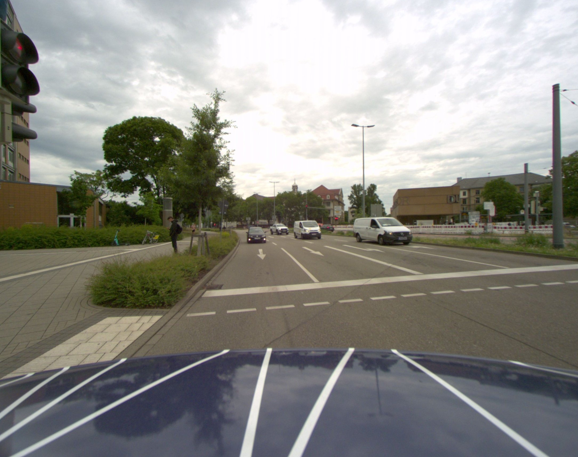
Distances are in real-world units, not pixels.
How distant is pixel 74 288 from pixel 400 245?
1635 centimetres

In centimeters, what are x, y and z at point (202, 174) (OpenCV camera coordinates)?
(-343, -212, 933)

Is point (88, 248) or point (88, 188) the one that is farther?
point (88, 188)

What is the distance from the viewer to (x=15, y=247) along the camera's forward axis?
1343 centimetres

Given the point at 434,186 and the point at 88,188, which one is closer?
the point at 88,188

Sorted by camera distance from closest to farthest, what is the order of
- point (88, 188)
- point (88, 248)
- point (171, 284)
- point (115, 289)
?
point (115, 289) → point (171, 284) → point (88, 248) → point (88, 188)

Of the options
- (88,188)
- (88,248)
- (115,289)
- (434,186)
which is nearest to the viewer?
(115,289)

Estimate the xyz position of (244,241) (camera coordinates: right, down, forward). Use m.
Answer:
(-4.77, 1.39, 25.35)

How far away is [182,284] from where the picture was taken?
197 inches

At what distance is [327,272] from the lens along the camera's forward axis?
8.04 metres

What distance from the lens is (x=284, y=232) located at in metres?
39.7

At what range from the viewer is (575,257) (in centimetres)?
915

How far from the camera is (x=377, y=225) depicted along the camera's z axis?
56.5ft

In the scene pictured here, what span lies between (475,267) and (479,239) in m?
6.42

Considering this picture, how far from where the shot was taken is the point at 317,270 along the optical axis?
27.8 feet

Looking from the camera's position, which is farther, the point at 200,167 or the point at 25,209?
the point at 25,209

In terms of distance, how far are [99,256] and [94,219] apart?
15.6 meters

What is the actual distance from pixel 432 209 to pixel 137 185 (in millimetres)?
51809

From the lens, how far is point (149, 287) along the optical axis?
4.50 meters

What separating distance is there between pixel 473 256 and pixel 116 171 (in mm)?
48710

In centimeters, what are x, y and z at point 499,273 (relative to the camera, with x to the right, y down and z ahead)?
(599, 128, 748)

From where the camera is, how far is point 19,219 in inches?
723

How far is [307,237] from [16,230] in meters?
23.9
